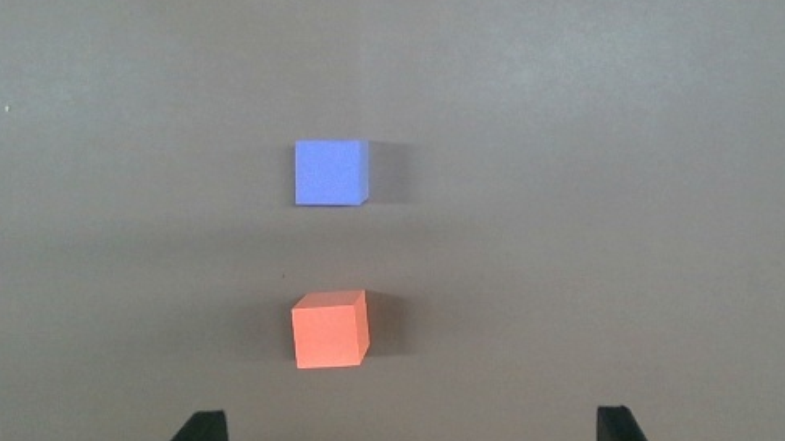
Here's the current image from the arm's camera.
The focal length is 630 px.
How do I reposition the tool tip sideways and up or down so it's aimed at the blue block? I need it in millimeters.
Answer: left: 102mm, up: 35mm
I need the approach-axis distance from the fingertips to the blue block. I need it in millimeters.
Answer: 432mm
